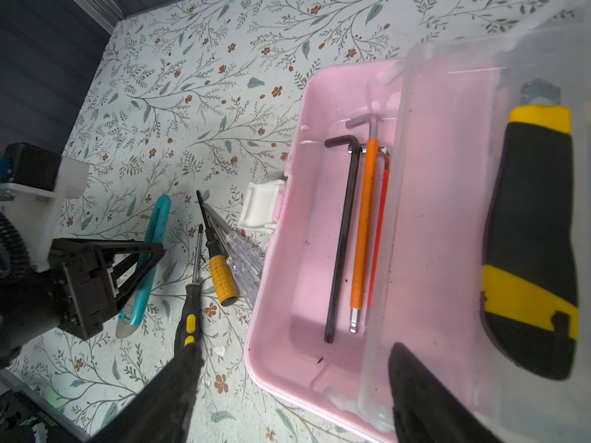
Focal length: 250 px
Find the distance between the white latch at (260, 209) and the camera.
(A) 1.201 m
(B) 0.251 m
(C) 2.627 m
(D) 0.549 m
B
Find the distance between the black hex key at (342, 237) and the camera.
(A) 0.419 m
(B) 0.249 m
B
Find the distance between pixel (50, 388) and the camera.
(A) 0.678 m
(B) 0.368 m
B
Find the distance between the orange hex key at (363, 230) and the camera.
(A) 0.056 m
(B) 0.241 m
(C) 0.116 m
B
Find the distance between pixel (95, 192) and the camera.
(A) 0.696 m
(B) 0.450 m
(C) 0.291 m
B
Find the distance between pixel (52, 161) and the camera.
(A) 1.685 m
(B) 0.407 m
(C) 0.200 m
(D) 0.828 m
C
